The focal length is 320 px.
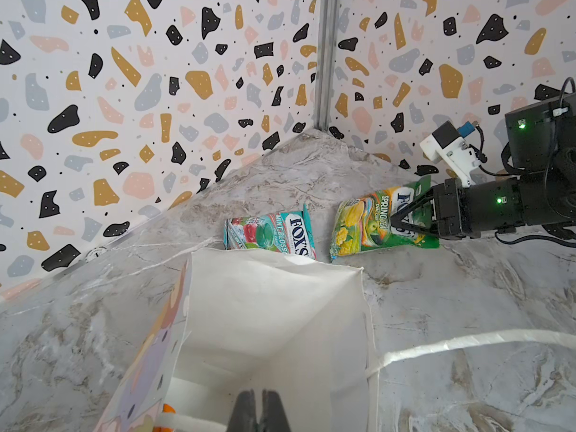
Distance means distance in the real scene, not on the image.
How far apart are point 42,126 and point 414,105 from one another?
676mm

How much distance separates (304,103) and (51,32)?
540 mm

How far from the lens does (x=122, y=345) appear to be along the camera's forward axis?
0.409 m

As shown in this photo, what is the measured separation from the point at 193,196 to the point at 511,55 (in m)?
0.608

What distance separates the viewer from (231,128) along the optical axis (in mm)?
674

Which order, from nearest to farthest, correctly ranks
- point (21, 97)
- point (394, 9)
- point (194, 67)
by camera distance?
point (21, 97) → point (194, 67) → point (394, 9)

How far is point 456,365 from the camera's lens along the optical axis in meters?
0.404

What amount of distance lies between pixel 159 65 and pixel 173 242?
0.274 meters

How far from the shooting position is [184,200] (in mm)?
663

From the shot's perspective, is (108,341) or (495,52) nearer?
(108,341)

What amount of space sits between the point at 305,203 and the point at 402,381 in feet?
1.083

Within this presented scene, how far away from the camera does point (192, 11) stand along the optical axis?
20.18 inches

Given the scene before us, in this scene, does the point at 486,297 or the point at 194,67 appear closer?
the point at 486,297

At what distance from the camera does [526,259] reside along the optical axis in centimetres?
52.9

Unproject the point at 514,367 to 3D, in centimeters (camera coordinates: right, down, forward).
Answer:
(27.7, 17.6, 40.4)

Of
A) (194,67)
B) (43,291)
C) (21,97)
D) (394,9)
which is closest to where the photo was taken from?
(21,97)

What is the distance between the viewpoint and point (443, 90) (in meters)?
0.653

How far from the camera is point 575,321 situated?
1.486ft

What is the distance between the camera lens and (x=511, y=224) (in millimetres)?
389

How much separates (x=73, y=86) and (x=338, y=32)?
55.7 cm

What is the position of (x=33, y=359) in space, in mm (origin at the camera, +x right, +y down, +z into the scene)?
(-345, 181, 393)

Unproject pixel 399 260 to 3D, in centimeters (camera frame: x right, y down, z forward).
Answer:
(17.6, 6.8, 52.2)

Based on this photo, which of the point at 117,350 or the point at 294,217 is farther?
the point at 294,217
